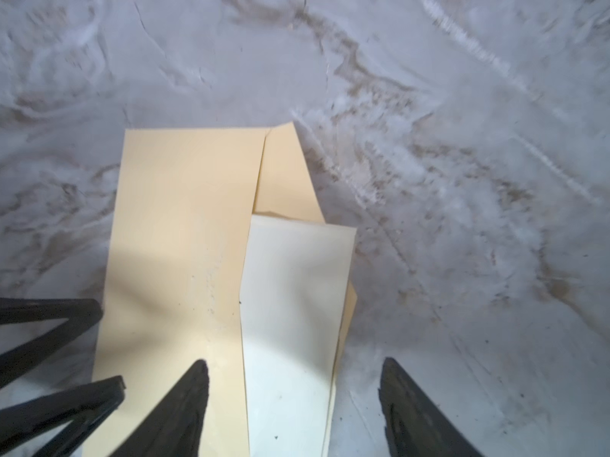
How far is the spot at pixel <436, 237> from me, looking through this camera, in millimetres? Roughly 174 mm.
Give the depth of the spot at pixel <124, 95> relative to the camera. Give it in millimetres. Roughly 189 mm from the viewpoint.
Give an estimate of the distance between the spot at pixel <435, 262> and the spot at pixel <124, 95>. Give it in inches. roughly 9.9 in
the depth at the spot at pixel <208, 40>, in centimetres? About 19.8 cm.
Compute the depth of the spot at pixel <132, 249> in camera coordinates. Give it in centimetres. Roughly 17.0 cm.
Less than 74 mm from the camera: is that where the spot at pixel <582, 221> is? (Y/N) N.
